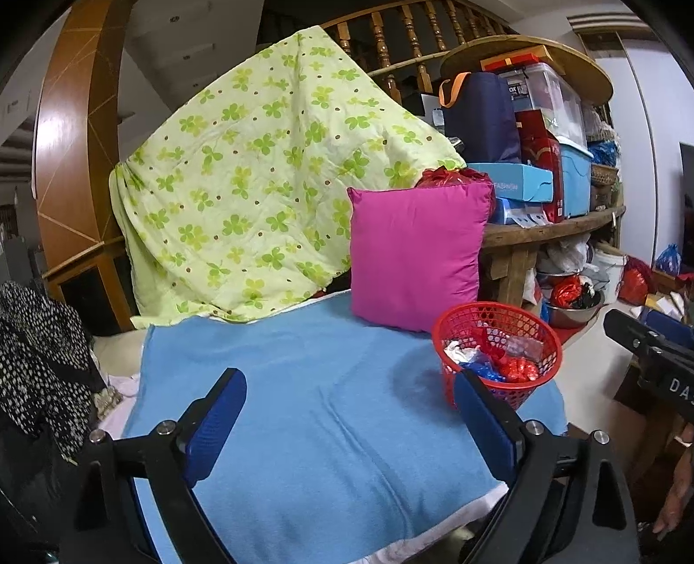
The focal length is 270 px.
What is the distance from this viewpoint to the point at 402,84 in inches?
51.93

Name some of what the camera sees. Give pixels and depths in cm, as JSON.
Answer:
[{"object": "towel", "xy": [326, 416], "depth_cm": 45.7}]

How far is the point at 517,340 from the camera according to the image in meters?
0.430

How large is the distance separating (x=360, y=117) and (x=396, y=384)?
2.899ft

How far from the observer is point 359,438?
40.2 centimetres

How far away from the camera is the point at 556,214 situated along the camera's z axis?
74.3cm

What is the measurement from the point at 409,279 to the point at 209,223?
88.4 centimetres

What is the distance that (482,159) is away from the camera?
74.7 centimetres

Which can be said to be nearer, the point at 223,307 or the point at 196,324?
the point at 196,324

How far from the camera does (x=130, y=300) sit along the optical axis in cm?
93.7

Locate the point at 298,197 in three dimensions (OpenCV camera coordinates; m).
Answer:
(-0.206, -0.366, 1.116)

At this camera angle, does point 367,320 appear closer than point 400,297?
No

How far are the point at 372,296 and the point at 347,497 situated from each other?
1.631 feet

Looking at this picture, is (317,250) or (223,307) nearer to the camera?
(223,307)

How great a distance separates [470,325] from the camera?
0.511 m

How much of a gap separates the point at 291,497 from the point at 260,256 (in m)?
0.952

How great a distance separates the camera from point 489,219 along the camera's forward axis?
0.732m

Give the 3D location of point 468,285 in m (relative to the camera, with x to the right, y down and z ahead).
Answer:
(0.270, 0.006, 0.562)
